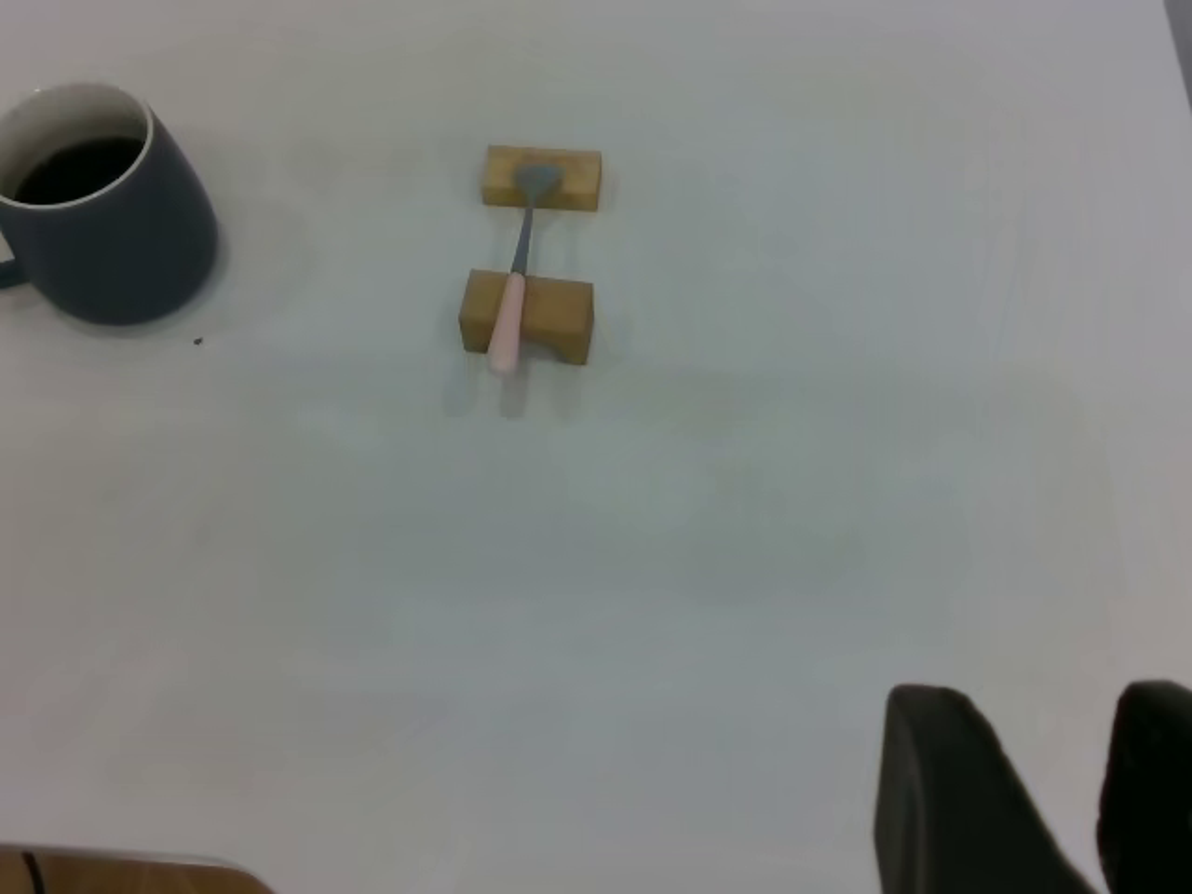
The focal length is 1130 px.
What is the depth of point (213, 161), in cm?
60.8
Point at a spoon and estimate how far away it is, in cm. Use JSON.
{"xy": [513, 280], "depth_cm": 53.2}
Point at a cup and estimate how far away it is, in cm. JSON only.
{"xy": [108, 215], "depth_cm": 49.9}
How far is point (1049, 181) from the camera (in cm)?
60.7
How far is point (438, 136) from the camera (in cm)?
61.8
